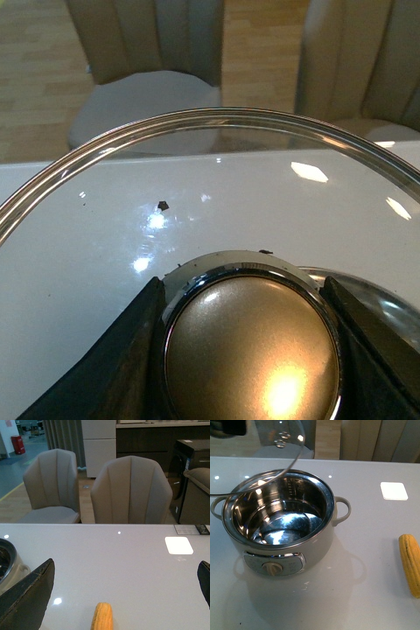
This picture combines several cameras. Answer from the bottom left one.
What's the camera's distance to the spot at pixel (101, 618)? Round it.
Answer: About 0.37 m.
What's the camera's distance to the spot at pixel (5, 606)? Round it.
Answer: About 0.07 m.
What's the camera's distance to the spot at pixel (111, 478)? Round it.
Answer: About 1.04 m.
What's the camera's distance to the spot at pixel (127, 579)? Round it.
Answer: About 0.53 m.
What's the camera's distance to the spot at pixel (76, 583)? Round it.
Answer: About 0.52 m.
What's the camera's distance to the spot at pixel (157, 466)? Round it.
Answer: About 1.01 m.
